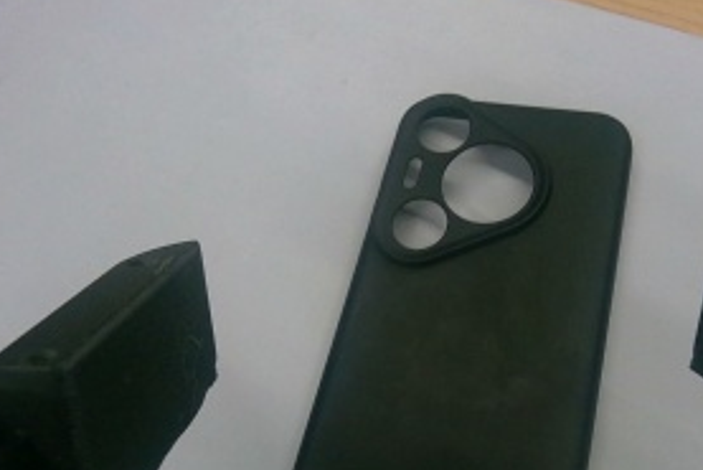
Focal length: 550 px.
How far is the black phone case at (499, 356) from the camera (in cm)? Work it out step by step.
True span ≈ 7.6 cm
Edges: (336, 333), (597, 371)
Span in the image = sqrt((597 - 336)^2 + (371 - 333)^2) = 264 px
Distance = focal length * true span / span in the image = 550 * 7.6 / 264 = 15.8 cm
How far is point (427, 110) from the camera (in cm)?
18.9
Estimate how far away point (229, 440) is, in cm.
17.0
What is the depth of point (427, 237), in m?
0.174
